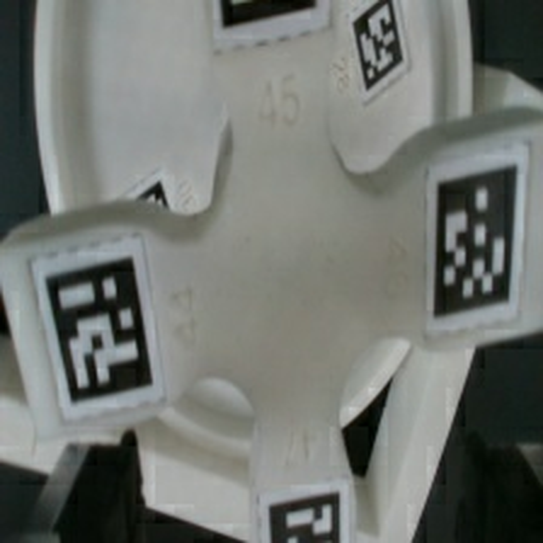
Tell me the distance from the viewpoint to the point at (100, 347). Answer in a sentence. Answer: From where the picture was taken, the point at (100, 347) is about 9.1 cm away.
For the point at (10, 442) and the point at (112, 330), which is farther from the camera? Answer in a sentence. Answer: In terms of distance to the camera, between the point at (10, 442) and the point at (112, 330) the larger belongs to the point at (10, 442).
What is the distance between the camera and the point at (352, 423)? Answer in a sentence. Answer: From where the picture was taken, the point at (352, 423) is about 24.0 cm away.
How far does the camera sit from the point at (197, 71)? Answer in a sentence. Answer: The distance between the camera and the point at (197, 71) comes out to 18.3 cm.
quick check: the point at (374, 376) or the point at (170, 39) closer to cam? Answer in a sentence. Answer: Between the point at (374, 376) and the point at (170, 39), the lens is nearest to the point at (170, 39).
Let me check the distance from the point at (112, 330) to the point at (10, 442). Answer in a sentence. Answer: A straight line from the point at (112, 330) to the point at (10, 442) would be 13.6 cm long.
